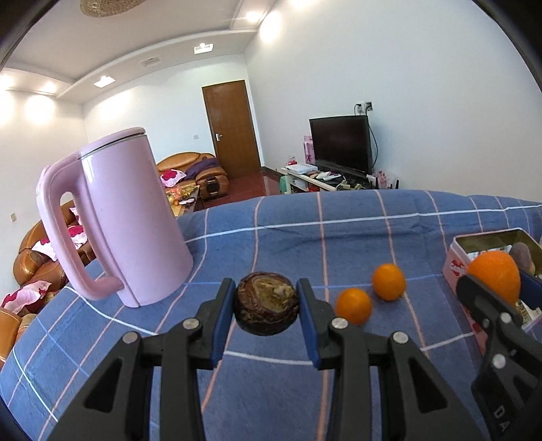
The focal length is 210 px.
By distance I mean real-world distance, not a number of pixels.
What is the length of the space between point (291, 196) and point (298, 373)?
0.238 metres

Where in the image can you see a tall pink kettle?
(125, 224)

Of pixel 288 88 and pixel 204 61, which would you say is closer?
pixel 288 88

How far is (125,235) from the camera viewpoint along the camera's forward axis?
198mm

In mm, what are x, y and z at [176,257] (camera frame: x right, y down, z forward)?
(-120, 34, 262)

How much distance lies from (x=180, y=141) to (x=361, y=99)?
3.390 metres

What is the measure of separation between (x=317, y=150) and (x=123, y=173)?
1968mm

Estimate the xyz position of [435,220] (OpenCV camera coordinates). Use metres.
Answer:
(0.237, -0.017, 0.217)

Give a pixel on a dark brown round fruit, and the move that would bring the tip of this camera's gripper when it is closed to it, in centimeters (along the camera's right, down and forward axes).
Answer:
[267, 308], offset (0.1, 0.3, -3.2)

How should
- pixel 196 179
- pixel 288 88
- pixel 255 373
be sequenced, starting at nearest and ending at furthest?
pixel 255 373, pixel 288 88, pixel 196 179

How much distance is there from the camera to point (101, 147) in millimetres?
154

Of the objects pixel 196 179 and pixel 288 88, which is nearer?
pixel 288 88

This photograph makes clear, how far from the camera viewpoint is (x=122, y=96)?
9.009 ft

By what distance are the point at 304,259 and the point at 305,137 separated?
2193mm

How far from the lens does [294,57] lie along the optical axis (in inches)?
70.77

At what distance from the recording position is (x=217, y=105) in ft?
11.449

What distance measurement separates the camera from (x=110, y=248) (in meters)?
0.192

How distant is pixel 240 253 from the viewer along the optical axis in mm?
288

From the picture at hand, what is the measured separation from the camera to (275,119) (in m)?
2.969
